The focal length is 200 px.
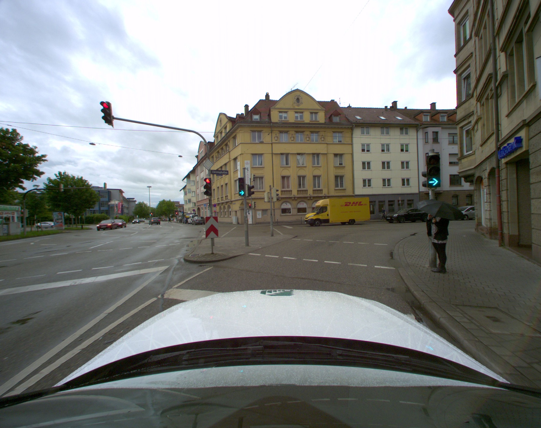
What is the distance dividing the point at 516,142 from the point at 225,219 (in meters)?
33.0

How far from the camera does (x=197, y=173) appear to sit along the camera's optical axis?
5256 cm

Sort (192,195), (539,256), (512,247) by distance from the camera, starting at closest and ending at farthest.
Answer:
1. (539,256)
2. (512,247)
3. (192,195)

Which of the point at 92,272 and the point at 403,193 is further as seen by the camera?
the point at 403,193

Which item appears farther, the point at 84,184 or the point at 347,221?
the point at 84,184

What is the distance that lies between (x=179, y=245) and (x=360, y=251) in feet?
27.4

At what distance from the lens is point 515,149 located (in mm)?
5923

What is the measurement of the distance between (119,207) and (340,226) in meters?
81.7

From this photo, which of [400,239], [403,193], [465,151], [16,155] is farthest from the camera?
[403,193]

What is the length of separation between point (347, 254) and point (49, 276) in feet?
28.8

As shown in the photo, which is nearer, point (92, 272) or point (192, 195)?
point (92, 272)

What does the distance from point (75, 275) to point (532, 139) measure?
1221 cm

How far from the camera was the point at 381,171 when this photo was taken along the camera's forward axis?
99.8 ft

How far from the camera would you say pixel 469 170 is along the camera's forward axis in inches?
476

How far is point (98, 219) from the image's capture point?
200 feet

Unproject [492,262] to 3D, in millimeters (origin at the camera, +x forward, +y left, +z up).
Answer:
(5405, -5835, -1314)

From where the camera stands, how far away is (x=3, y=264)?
700 cm

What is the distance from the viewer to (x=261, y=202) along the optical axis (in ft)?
93.1

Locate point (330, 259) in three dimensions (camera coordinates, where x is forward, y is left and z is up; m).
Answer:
(6.58, -1.82, -1.50)

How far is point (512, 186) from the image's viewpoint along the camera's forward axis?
7057 mm

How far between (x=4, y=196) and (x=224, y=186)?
896 inches

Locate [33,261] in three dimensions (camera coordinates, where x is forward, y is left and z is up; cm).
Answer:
(740, 879, -176)

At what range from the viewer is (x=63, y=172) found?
119 feet
